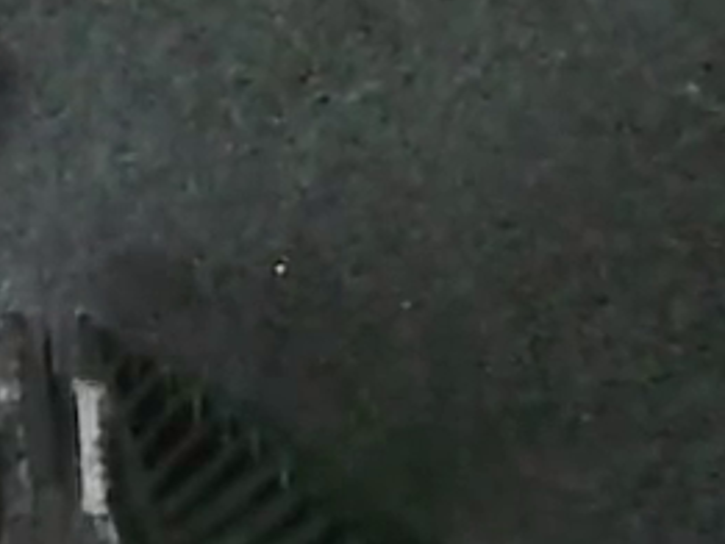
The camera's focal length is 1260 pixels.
relative depth the point at (393,395) wrt the point at (145,412) ... 2.6 centimeters
the point at (462,389) depth (from camera) ... 14.0 centimeters
lens-to-point at (673,478) distance ... 14.9 centimeters
Distance (the point at (618,4), the point at (462,389)) ... 4.3 centimeters
the point at (618,4) depth estimate ... 13.0 centimeters
